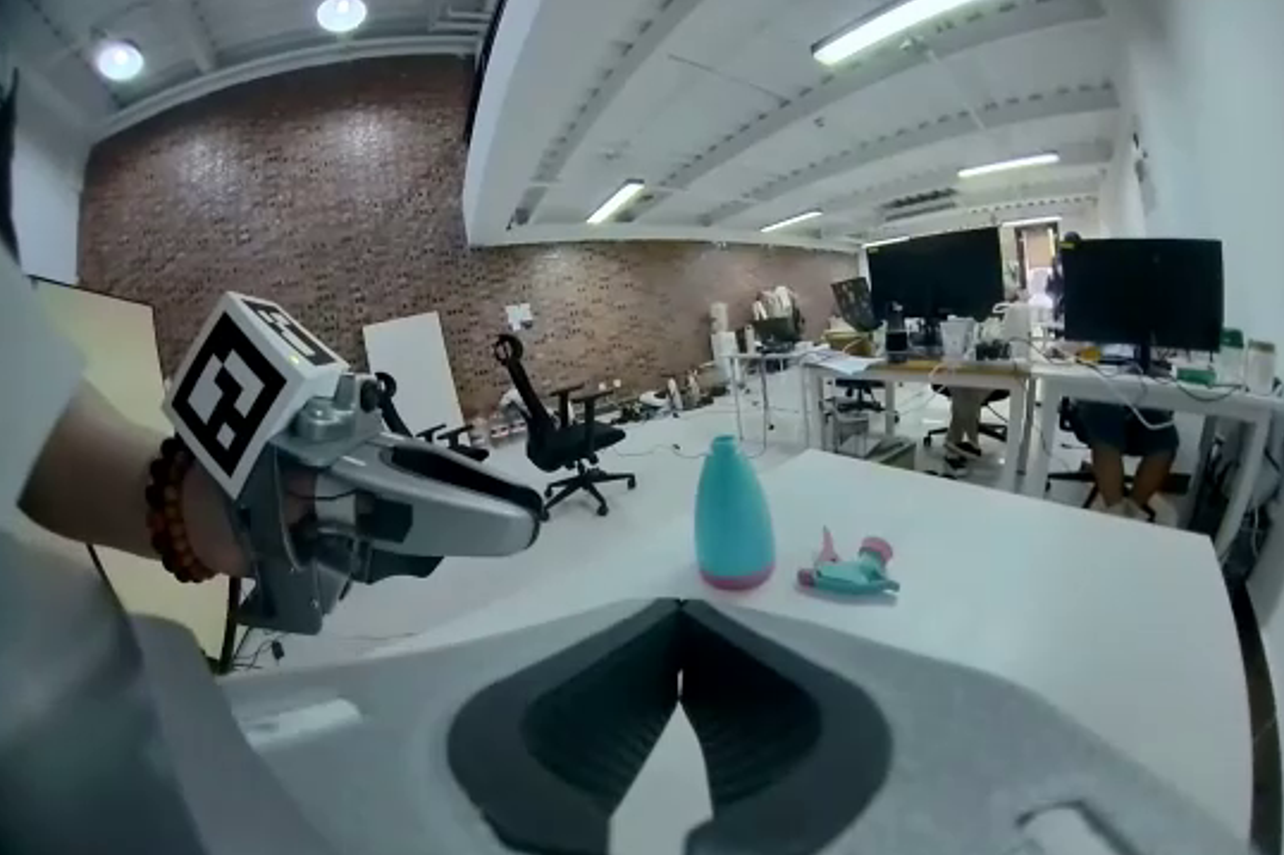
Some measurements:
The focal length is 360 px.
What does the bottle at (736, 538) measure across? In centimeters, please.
6.5 centimeters
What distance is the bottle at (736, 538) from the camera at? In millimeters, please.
309 millimeters
